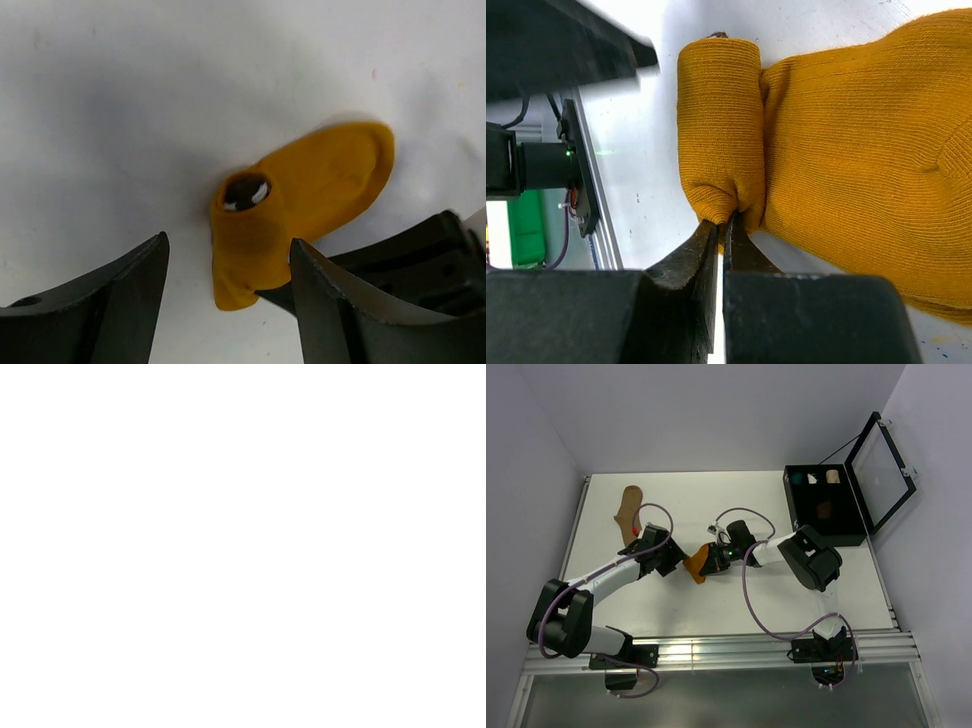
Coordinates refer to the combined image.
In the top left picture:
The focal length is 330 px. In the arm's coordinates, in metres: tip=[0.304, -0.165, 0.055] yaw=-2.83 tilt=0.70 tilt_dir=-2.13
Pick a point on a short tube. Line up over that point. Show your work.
Short tube: at (245, 240)
Spot straight below the gripper: (186, 204)
Gap right in the image ≈ 0.021 m
Gap up in the image ≈ -0.015 m
Image right, in the arm's axes = (cos(yaw), sin(yaw)) = (cos(-2.83), sin(-2.83)) = (-0.952, -0.307)
Image up, in the arm's axes = (-sin(yaw), cos(yaw)) = (0.307, -0.952)
Move = gap right × image right + gap up × image up = 0.021 × (-0.952, -0.307) + (-0.015) × (0.307, -0.952) = (-0.025, 0.008) m
Goal = tip + move = (0.304, -0.165) + (-0.025, 0.008) = (0.279, -0.157) m
Distance to move = √((-0.025)² + 0.008²) = 0.026 m
Already lined up (within 0.02 m)? 0.026 ≥ 0.02, so no
